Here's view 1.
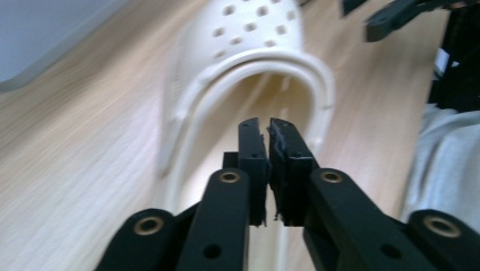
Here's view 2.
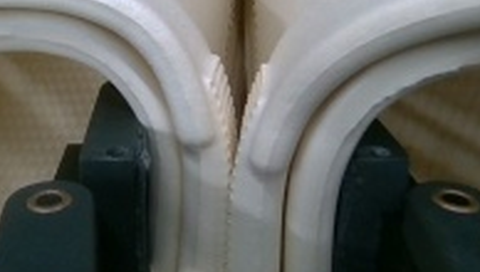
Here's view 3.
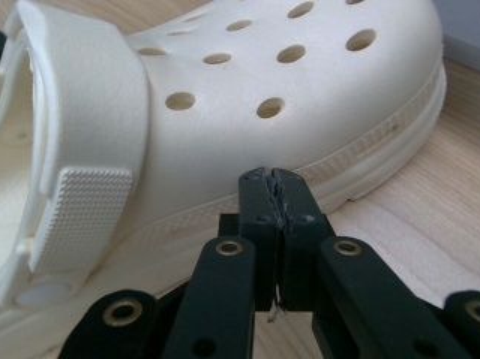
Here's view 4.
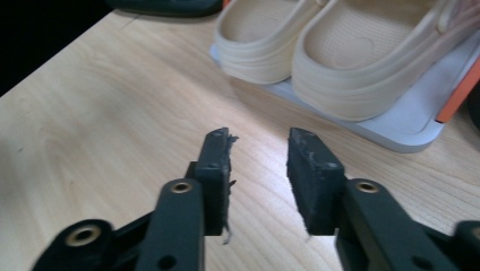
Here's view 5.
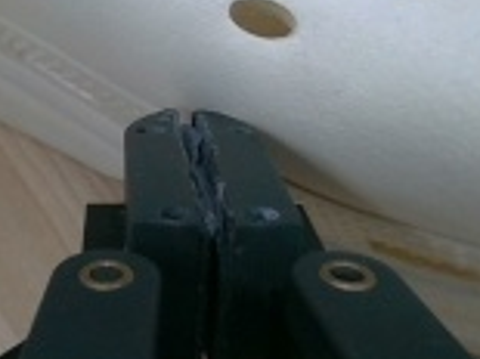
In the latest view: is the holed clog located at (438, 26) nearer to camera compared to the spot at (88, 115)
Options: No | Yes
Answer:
Yes
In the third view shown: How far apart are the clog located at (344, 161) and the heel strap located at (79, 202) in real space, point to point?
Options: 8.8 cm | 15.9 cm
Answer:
8.8 cm
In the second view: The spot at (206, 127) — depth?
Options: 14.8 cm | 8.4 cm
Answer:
8.4 cm
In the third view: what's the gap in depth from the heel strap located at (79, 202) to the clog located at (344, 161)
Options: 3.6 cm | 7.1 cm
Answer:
3.6 cm
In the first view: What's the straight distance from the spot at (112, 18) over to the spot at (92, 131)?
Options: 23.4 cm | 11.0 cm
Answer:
11.0 cm
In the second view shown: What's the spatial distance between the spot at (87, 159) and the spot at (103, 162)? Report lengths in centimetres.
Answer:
0.2 cm.
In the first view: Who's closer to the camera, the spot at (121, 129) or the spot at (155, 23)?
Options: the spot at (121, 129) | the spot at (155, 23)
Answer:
the spot at (121, 129)
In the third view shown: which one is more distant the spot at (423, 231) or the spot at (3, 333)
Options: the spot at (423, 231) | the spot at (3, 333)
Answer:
the spot at (423, 231)
